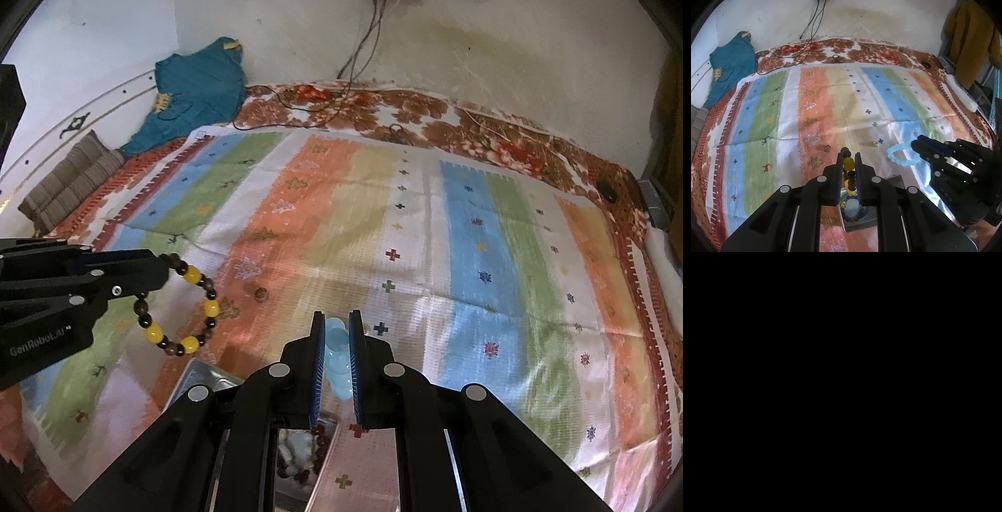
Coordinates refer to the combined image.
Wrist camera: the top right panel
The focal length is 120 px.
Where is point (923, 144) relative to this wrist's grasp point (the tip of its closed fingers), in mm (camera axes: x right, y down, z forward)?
(104, -13, 11)

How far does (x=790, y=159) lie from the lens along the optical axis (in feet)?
0.90

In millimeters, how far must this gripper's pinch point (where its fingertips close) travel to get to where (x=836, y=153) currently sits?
180

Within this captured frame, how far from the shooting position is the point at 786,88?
422mm

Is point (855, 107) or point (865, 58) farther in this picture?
point (865, 58)

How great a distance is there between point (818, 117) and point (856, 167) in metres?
0.29

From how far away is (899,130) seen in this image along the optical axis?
1.194 ft

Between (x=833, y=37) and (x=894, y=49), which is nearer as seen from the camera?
(x=833, y=37)

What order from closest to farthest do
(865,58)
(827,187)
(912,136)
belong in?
(827,187), (912,136), (865,58)

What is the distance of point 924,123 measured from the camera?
0.40 metres

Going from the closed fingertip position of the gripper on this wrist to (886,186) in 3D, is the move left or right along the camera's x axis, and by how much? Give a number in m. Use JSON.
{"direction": "right", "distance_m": 0.025}

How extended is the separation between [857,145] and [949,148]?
23.7 centimetres

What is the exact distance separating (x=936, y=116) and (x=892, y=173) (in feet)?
1.23

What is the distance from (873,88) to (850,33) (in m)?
0.58

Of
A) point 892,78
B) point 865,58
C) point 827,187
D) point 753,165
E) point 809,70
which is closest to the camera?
point 827,187

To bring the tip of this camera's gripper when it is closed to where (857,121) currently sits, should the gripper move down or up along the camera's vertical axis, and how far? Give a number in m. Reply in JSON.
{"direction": "up", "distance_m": 0.055}

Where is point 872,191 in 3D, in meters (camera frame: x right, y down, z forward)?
(0.015, 0.042, 0.069)

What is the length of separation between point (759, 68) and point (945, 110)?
1.11 metres

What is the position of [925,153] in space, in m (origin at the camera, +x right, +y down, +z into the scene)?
(0.099, 0.033, 0.128)

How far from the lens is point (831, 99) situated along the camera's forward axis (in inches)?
16.30

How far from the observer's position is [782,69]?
502 mm

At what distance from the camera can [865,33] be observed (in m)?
0.69

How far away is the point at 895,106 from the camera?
43.3 centimetres

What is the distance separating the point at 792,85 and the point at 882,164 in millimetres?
446

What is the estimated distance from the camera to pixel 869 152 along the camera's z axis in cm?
31.6

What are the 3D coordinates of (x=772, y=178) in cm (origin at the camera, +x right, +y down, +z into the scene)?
(-18.8, 12.6, 23.5)
